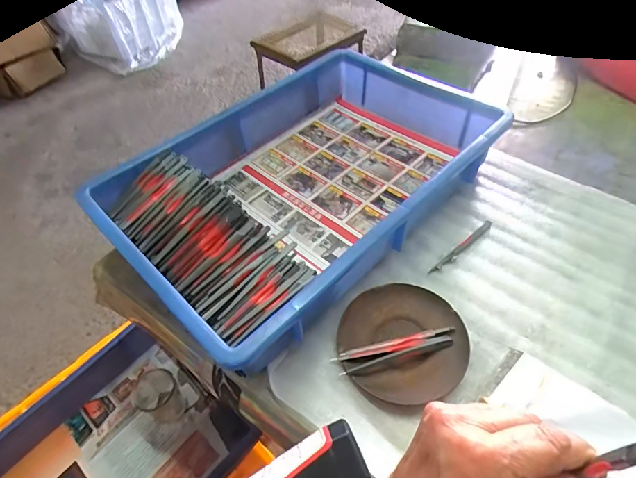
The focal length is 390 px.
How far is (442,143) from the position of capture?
0.55 meters

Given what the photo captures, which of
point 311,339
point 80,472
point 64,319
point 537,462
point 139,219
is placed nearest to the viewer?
point 537,462

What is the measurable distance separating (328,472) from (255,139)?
450 mm

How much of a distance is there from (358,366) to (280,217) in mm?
212

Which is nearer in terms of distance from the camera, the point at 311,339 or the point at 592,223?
the point at 311,339

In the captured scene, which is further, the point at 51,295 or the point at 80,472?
the point at 51,295

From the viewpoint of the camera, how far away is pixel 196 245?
0.40 metres

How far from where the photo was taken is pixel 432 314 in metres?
0.38

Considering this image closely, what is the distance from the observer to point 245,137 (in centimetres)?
53.2

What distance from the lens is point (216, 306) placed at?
15.06 inches

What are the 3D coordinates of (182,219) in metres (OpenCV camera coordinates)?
(-0.143, -0.020, 0.413)

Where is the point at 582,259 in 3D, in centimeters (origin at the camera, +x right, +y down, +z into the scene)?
(28.1, 2.2, 41.5)

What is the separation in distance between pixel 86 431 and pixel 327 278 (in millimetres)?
530

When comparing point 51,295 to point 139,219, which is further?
point 51,295

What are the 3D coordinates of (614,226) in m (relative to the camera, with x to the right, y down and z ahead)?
(0.332, -0.014, 0.439)

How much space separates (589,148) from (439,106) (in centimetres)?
21.4

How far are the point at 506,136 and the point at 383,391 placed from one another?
41.6cm

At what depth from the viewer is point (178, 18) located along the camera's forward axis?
2.04 meters

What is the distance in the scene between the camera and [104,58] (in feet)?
6.66

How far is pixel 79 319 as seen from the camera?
1.03 metres

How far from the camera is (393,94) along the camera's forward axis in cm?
57.4

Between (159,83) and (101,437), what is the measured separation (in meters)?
1.56

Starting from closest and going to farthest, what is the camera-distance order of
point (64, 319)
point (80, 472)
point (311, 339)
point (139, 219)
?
1. point (311, 339)
2. point (139, 219)
3. point (80, 472)
4. point (64, 319)
